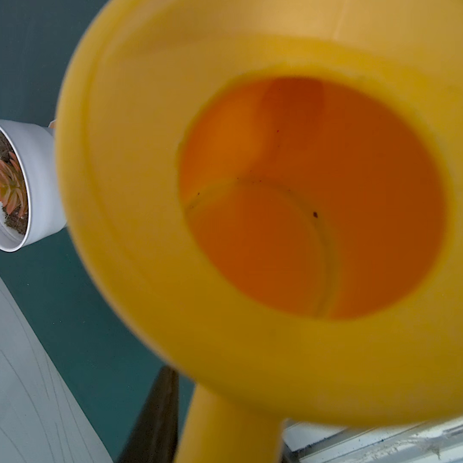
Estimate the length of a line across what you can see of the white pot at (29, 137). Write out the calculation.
Actual size ≈ 13.2 cm
Edges: (2, 120), (20, 247)
Size in the image = √((20 - 2)² + (247 - 120)²) = 128 px
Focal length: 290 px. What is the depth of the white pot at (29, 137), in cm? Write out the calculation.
Depth = focal length × actual size / size in the image = 290 × 13.2 / 128 = 29.9 cm
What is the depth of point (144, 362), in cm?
41.2
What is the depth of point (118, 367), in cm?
44.8
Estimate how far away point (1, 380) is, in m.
0.535
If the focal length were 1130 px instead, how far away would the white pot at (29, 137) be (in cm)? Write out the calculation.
Depth = focal length × actual size / size in the image = 1130 × 13.2 / 128 = 116.5 cm
